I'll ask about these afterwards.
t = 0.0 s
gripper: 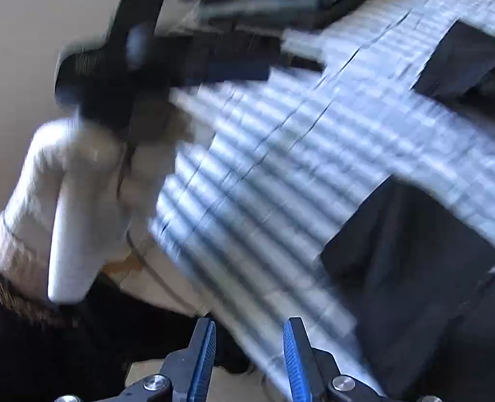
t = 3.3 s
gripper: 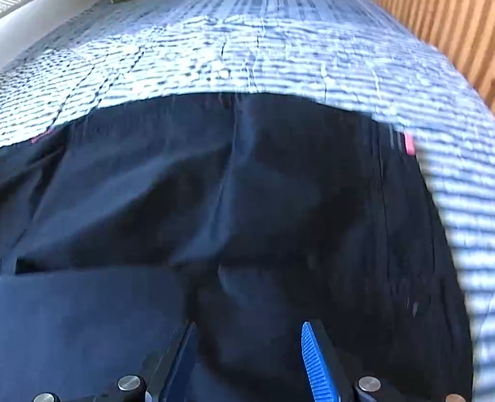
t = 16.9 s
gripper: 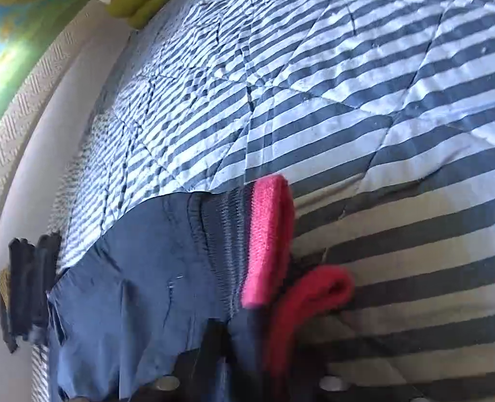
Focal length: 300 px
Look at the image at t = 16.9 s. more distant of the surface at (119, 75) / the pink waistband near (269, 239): the surface at (119, 75)
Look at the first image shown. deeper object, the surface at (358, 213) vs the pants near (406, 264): the surface at (358, 213)
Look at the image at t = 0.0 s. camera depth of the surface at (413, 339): 6 inches
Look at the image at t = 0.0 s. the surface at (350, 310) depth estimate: 7 inches
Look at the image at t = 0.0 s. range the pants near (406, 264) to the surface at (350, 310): 2 inches
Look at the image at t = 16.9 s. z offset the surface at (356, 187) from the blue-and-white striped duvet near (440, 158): 1 inch
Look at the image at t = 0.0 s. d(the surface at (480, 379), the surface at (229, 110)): 14 inches
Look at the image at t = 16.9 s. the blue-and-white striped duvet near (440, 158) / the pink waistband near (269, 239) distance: 3 inches
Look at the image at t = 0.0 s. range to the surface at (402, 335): 6 inches
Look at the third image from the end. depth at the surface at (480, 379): 5 inches
